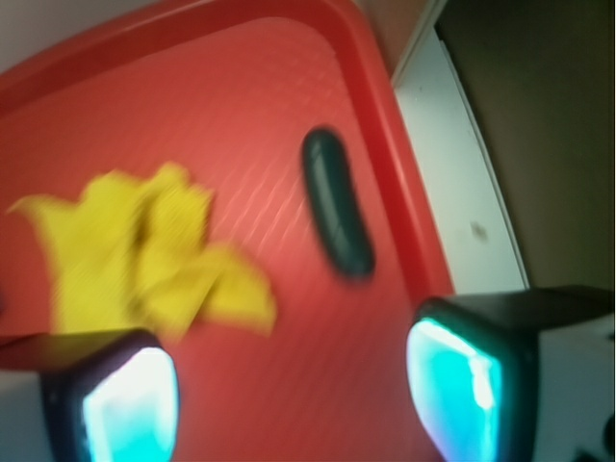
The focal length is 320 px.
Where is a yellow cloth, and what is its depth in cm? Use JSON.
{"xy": [131, 264], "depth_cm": 12.9}
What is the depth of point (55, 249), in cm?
15.1
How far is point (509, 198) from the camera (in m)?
0.154
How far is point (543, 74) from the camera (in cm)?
11.2
